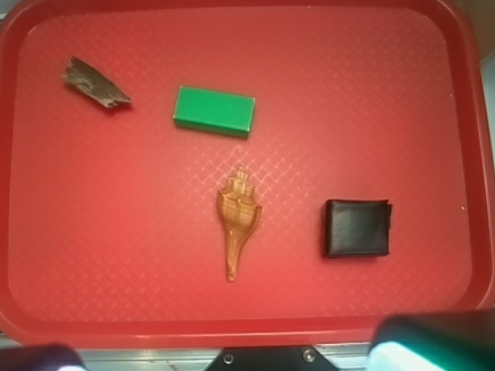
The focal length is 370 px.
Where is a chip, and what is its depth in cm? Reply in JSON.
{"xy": [97, 86], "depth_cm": 29.0}
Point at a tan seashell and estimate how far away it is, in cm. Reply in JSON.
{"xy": [239, 222], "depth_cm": 27.5}
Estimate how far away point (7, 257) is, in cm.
29.1
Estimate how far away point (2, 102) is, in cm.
29.6
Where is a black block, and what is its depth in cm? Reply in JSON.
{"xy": [358, 228], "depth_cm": 27.3}
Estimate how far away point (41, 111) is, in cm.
30.4
